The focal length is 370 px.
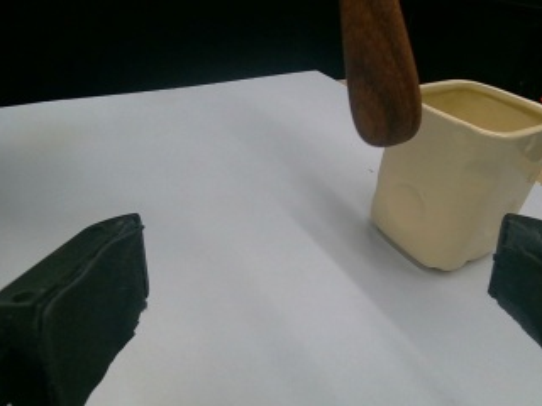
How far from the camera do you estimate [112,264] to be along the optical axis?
0.07 m

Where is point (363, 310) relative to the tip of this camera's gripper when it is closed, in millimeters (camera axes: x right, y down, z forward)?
(44, 61, 116)

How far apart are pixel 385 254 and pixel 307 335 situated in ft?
0.31

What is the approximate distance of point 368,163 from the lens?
0.38 m

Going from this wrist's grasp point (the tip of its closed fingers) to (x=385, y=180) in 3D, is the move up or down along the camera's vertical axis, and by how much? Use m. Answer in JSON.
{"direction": "up", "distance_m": 0.023}

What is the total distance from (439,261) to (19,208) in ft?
1.05

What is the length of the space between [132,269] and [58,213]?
0.834 feet

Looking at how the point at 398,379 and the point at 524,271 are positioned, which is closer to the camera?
the point at 524,271

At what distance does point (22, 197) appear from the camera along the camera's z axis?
311 mm

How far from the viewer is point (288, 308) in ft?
0.75

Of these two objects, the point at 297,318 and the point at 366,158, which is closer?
the point at 297,318

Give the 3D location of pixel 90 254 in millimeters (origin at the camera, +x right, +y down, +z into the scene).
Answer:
(-34, 10, 71)

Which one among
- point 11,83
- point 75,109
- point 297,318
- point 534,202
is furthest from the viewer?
point 11,83

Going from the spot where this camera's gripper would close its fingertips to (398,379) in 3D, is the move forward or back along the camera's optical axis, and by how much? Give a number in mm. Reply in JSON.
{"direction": "forward", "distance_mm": 79}

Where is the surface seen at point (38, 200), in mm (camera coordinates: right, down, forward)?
(-189, -2, 308)

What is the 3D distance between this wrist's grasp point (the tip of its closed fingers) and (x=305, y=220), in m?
0.19

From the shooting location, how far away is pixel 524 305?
0.252 ft

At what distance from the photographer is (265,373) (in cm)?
19.4

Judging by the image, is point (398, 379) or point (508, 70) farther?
point (508, 70)

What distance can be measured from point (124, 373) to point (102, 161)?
22.9 centimetres

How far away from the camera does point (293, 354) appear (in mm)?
203

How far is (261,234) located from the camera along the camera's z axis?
0.933 feet

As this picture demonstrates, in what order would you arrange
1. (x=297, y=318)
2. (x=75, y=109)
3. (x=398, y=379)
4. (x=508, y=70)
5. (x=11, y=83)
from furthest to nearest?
1. (x=508, y=70)
2. (x=11, y=83)
3. (x=75, y=109)
4. (x=297, y=318)
5. (x=398, y=379)

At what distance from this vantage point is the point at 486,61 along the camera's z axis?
1335mm

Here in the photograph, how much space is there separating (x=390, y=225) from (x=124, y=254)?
0.23 m

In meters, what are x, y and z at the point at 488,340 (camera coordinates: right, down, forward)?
(0.129, 0.082, 0.211)

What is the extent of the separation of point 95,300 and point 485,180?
0.21 metres
